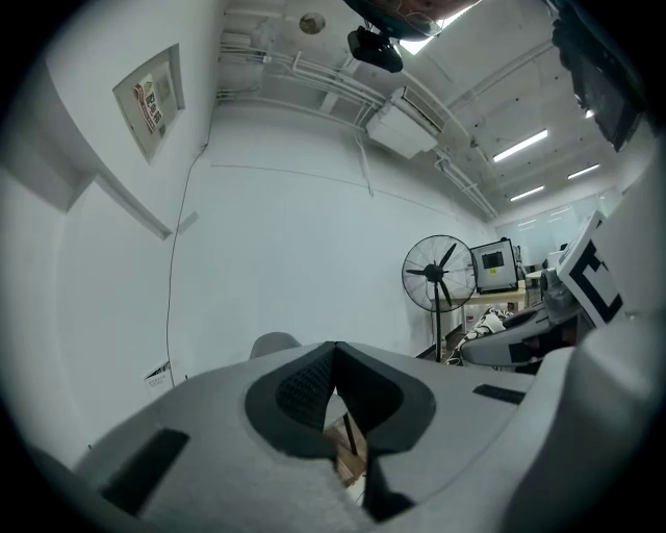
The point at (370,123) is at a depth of 5.3 ft.
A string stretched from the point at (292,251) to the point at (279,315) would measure 1.6 ft.
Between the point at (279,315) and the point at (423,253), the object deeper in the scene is the point at (423,253).
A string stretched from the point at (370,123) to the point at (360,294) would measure 7.1 ft.
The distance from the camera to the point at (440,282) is 4.3 ft.
